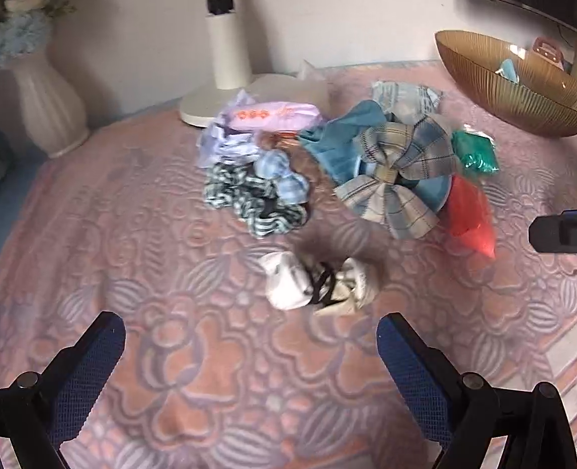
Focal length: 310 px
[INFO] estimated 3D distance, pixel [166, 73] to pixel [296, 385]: 17 inches
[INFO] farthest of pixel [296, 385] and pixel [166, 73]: pixel [166, 73]
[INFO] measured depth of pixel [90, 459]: 4 inches
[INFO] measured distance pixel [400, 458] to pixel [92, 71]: 21 inches
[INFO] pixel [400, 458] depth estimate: 5 inches
